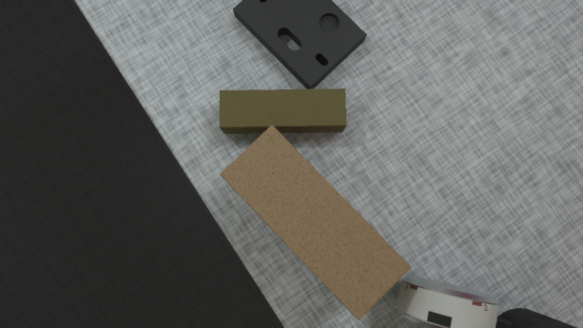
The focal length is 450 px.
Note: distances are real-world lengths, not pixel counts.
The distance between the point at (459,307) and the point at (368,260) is 8.3 cm.
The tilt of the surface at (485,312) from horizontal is 27°.
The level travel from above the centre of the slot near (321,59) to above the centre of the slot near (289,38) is 4.0 cm.
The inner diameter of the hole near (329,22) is 2.1 cm.
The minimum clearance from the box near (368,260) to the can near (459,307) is 1.4 cm.
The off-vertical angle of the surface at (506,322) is 0°.
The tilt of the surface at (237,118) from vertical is 90°.
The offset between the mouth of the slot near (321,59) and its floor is 1.5 cm.
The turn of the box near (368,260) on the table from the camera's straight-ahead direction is 44°.
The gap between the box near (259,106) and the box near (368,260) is 0.9 cm.
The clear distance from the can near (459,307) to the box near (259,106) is 15.4 cm.
